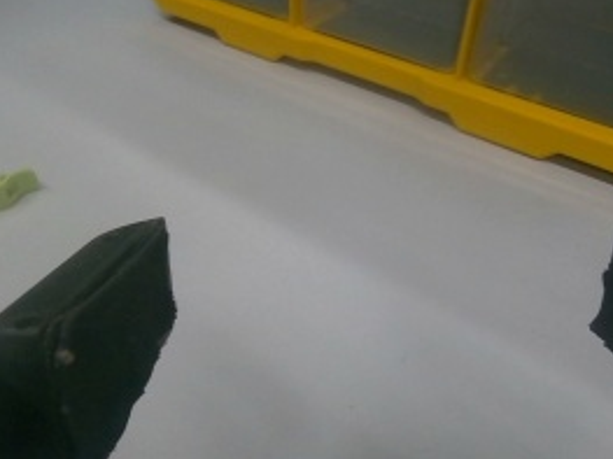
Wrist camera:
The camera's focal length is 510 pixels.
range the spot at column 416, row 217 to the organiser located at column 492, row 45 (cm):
11
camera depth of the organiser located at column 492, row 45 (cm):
26
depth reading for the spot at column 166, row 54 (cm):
36
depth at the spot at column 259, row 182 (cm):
26
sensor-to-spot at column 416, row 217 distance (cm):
24
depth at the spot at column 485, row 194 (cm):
25
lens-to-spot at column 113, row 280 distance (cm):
7
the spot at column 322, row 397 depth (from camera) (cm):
17
